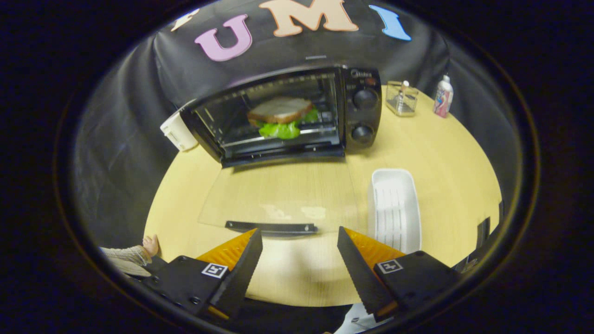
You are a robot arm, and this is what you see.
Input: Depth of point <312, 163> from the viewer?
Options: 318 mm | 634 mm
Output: 318 mm
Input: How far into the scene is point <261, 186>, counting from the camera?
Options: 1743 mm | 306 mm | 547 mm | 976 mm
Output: 306 mm
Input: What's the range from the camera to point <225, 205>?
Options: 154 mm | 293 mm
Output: 293 mm
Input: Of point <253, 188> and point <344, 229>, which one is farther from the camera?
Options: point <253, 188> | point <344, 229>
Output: point <253, 188>
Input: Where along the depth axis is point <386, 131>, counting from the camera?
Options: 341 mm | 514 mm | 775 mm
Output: 341 mm
